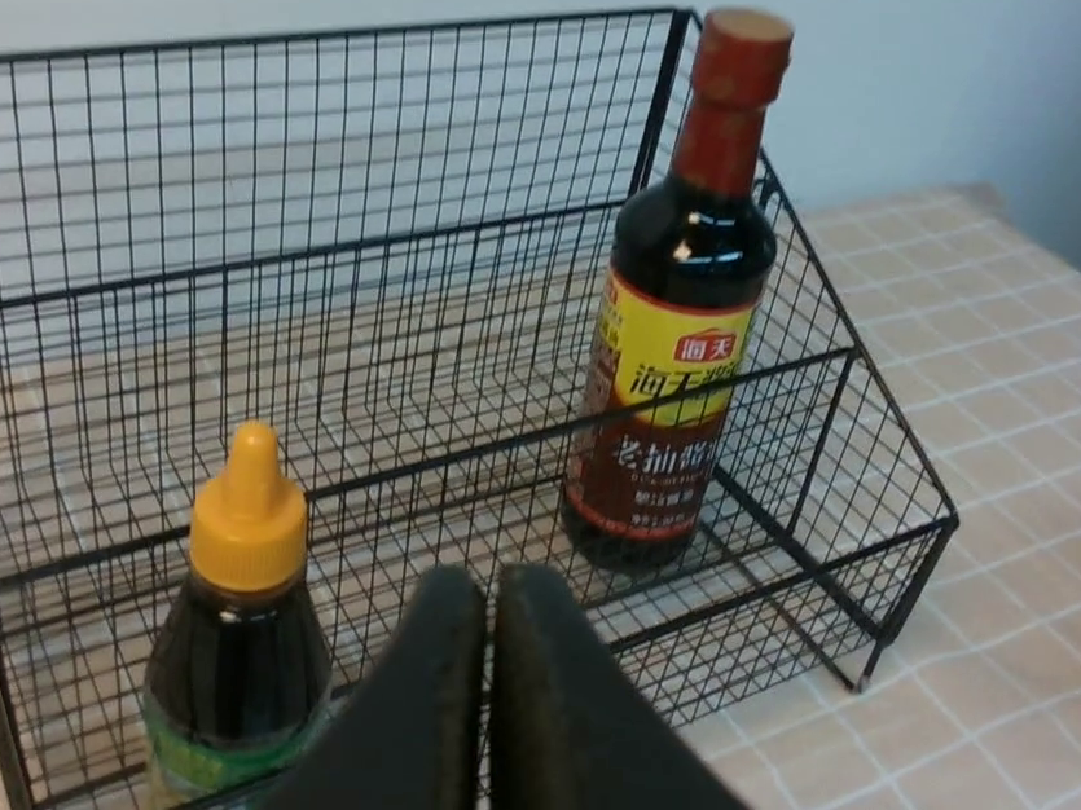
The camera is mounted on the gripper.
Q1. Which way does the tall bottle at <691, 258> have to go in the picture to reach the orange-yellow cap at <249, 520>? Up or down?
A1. down

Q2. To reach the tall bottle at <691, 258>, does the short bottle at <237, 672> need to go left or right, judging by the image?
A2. right

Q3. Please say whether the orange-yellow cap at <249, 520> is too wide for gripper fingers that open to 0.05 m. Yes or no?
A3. no

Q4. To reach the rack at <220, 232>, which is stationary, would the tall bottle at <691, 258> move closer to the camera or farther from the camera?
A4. farther

